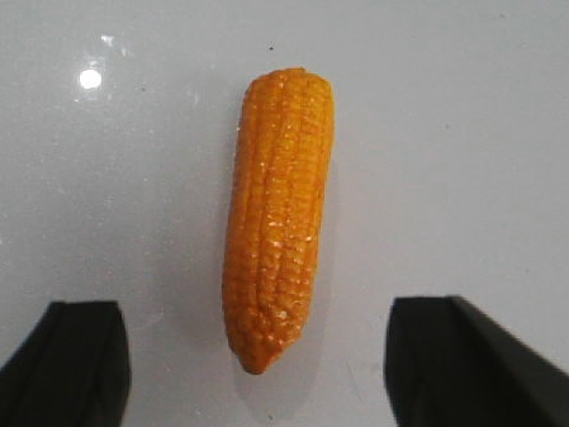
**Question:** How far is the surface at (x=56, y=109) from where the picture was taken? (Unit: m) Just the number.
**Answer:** 0.301

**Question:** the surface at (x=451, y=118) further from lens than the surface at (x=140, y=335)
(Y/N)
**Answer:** Y

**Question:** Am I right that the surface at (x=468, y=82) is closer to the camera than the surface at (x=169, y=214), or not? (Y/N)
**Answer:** N

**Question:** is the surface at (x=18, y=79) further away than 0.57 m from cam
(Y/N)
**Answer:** N

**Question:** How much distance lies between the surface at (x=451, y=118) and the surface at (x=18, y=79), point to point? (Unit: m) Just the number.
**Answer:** 0.223

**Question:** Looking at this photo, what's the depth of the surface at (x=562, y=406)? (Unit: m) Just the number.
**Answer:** 0.080

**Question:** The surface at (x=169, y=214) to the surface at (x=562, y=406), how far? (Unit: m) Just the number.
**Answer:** 0.229

